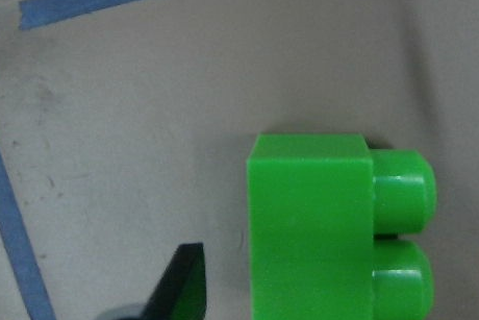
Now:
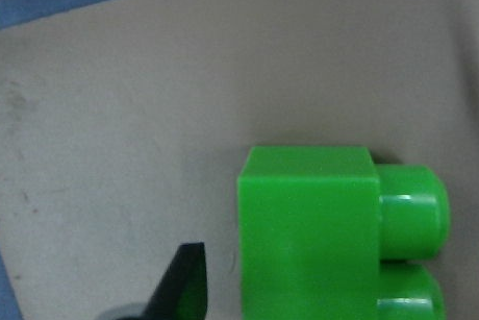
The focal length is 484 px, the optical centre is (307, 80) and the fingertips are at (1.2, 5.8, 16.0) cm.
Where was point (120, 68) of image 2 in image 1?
[138, 64]
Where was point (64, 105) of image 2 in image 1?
[87, 98]
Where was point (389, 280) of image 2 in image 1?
[383, 254]
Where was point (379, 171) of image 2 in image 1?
[373, 154]
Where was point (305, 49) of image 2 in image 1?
[306, 46]
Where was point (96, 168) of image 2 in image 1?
[116, 155]
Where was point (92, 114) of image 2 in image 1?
[112, 105]
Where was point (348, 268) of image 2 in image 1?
[346, 241]
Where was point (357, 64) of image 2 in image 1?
[353, 59]
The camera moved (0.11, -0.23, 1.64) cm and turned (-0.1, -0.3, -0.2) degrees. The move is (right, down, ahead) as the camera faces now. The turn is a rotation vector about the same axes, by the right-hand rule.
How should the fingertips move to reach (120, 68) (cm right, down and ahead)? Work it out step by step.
In image 1: (138, 64)
Lens distortion: small
Without the rotation = (138, 64) rotated by (0.1, 0.3, 0.2) degrees = (141, 63)
Shift in x = 141 − 120 = 21 px
Pixels from centre = 141 − 307 = -166 px
Depth = (focal length × move right − pixels from centre × move ahead) ÷ shift = (484 × 0.11 − (-166) × 1.64) ÷ 21 = (53.24 − (-272.24)) ÷ 21 = 325.48 ÷ 21 = 15.5 cm
Right of the camera = (x − centre x) × depth ÷ focal length = (120 − 307) × 15.5 ÷ 484 = -6.0 cm
Down from the camera = (y − centre y) × depth ÷ focal length = (68 − 80) × 15.5 ÷ 484 = -0.4 cm
Offset = (right, down, depth) − fingertips = (-6.0, -0.4, 15.5) − (1.2, 5.8, 16.0) = (-7.2, -6.2, -0.5) cm
Between the fingers? no
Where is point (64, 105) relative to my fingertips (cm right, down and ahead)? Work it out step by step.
In image 1: (87, 98)
Lens distortion: small
Without the rotation = (87, 98) rotated by (0.1, 0.3, 0.2) degrees = (90, 96)
Shift in x = 90 − 64 = 26 px
Pixels from centre = 90 − 307 = -217 px
Depth = (focal length × move right − pixels from centre × move ahead) ÷ shift = (484 × 0.11 − (-217) × 1.64) ÷ 26 = (53.24 − (-355.88)) ÷ 26 = 409.12 ÷ 26 = 15.7 cm
Right of the camera = (x − centre x) × depth ÷ focal length = (64 − 307) × 15.7 ÷ 484 = -7.9 cm
Down from the camera = (y − centre y) × depth ÷ focal length = (105 − 80) × 15.7 ÷ 484 = 0.8 cm
Offset = (right, down, depth) − fingertips = (-7.9, 0.8, 15.7) − (1.2, 5.8, 16.0) = (-9.1, -5.0, -0.3) cm
Between the fingers? no
